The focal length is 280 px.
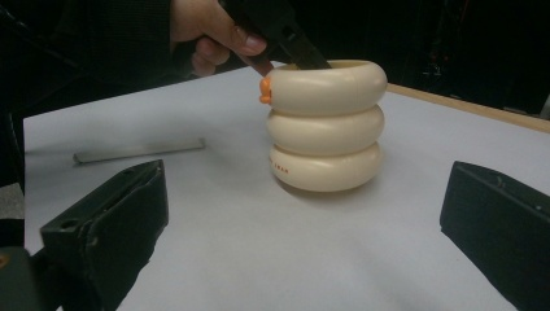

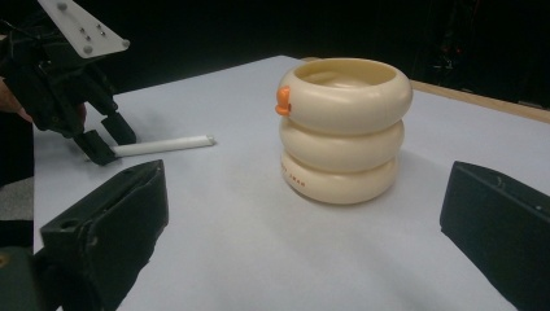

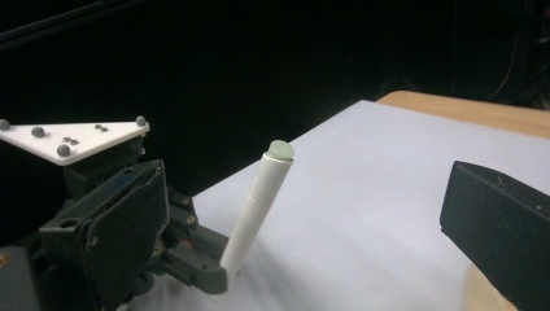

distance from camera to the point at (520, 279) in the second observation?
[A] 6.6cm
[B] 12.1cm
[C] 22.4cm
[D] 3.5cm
[A]
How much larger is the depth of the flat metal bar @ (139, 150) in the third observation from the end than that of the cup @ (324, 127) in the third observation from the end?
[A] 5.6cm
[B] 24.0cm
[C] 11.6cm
[C]
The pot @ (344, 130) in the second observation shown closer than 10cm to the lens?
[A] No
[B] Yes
[A]
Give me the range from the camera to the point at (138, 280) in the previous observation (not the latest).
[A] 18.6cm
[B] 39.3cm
[A]
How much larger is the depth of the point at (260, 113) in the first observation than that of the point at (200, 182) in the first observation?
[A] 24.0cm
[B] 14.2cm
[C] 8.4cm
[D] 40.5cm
[B]
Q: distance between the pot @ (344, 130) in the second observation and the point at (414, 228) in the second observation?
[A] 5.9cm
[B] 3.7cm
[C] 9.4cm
[C]
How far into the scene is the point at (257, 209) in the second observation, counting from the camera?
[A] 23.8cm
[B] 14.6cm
[A]
